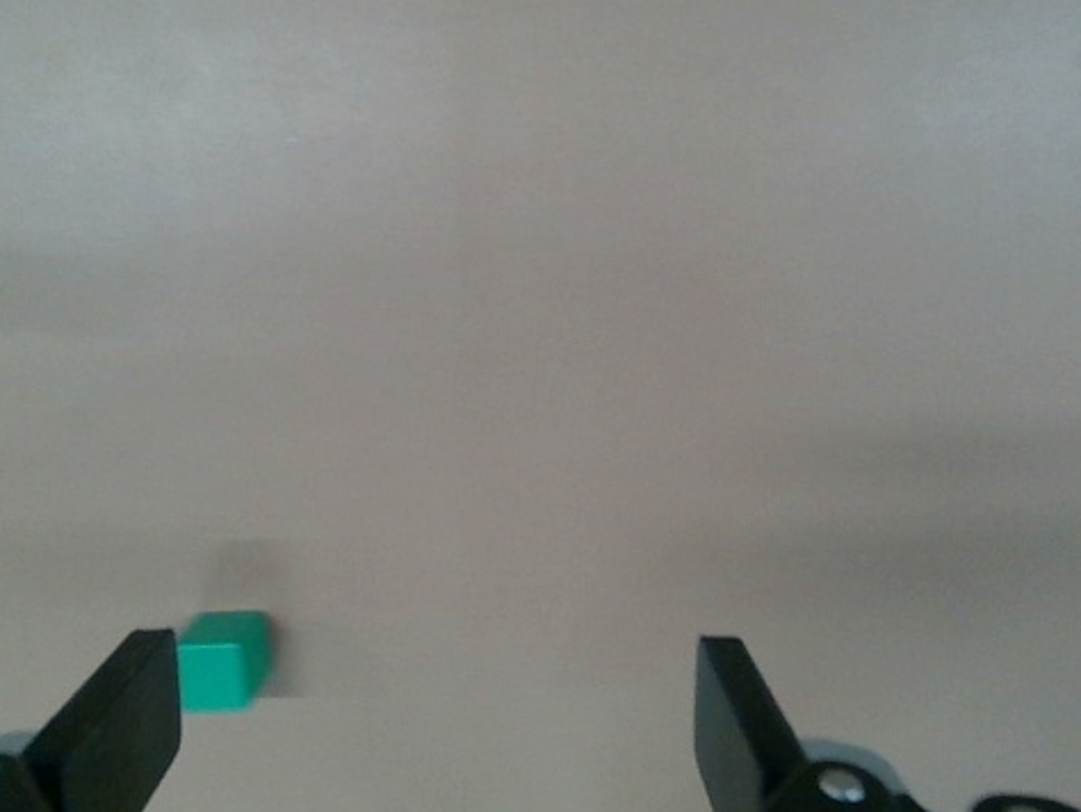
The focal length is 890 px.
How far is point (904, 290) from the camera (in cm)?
56.6
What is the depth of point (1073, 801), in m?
0.606
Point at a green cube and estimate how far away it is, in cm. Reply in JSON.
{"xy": [222, 653], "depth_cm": 58.2}
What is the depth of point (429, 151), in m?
0.574
